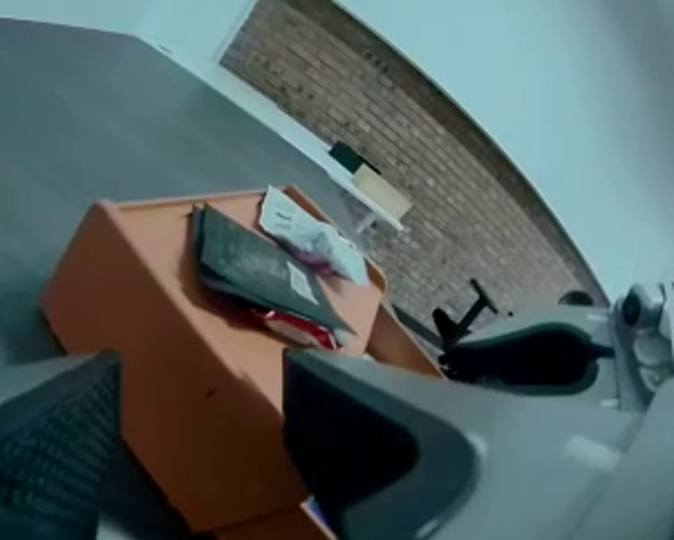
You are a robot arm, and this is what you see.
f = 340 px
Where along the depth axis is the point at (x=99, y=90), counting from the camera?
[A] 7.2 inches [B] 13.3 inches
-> B
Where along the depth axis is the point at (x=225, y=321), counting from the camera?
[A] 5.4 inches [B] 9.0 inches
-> A
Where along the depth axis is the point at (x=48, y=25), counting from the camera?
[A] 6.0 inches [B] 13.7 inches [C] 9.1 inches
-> B
